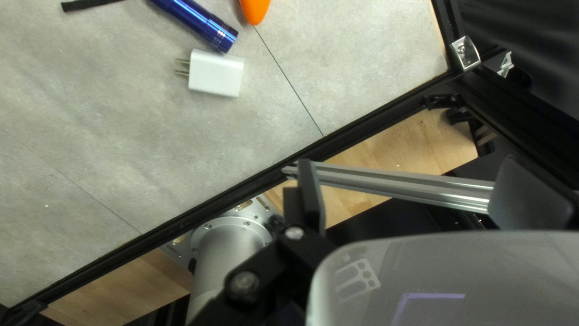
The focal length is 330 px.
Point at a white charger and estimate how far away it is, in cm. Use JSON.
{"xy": [214, 74], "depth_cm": 32.5}
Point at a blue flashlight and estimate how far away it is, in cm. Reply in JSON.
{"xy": [214, 30], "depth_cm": 30.6}
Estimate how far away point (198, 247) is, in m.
0.464
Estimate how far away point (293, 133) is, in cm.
39.9
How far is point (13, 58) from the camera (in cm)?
32.7
